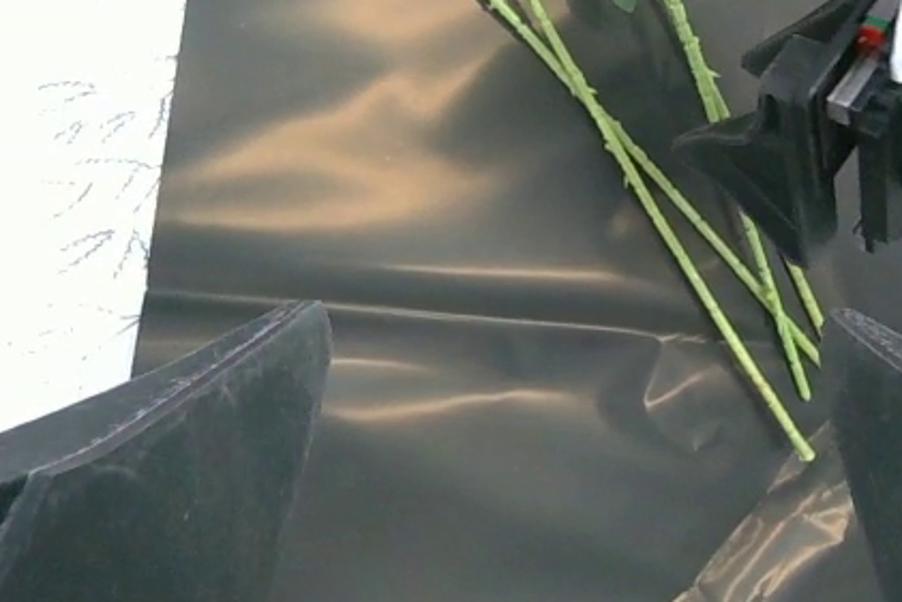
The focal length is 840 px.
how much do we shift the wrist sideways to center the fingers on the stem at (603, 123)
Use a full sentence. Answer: Laterally, the stem at (603, 123) lies away from the gripper tips by 0.011 m to the right.
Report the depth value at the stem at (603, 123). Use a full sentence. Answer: From the viewpoint of this photo, the stem at (603, 123) is 0.376 m away.
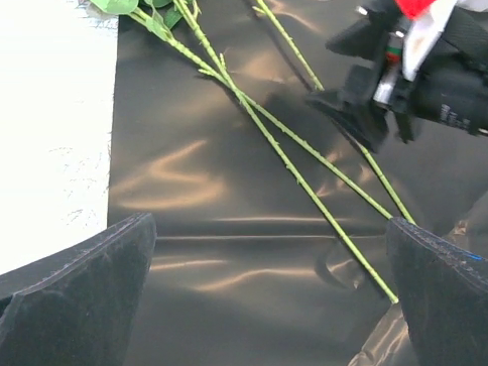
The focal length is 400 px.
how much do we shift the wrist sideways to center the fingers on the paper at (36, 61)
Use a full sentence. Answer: Laterally, the paper at (36, 61) lies away from the gripper tips by 0.207 m to the left.
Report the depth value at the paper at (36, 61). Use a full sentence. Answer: From the viewpoint of this photo, the paper at (36, 61) is 0.344 m away.
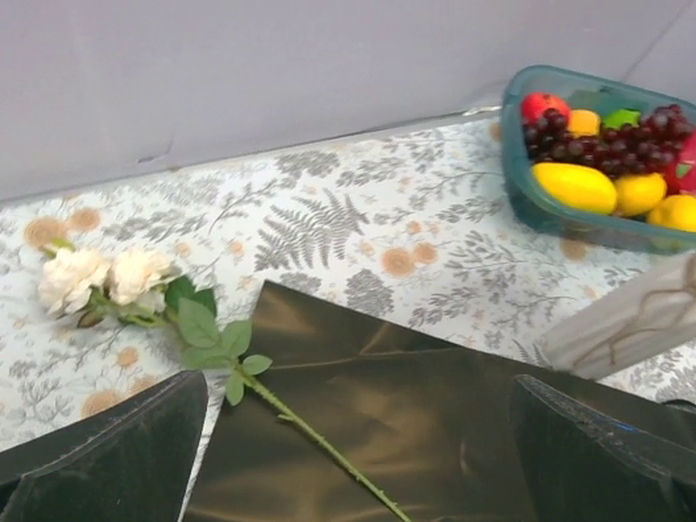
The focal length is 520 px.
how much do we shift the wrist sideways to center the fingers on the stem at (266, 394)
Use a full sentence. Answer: Laterally, the stem at (266, 394) lies away from the gripper tips by 0.093 m to the left.
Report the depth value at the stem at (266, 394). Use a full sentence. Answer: From the viewpoint of this photo, the stem at (266, 394) is 0.516 m away.
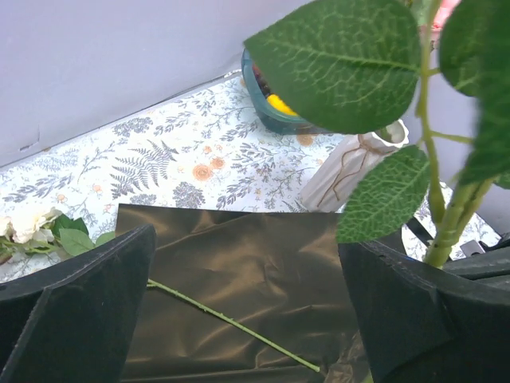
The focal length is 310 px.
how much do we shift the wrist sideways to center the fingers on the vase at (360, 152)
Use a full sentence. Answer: Laterally, the vase at (360, 152) lies away from the gripper tips by 0.169 m to the right.
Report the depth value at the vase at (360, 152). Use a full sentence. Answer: From the viewpoint of this photo, the vase at (360, 152) is 0.472 m away.
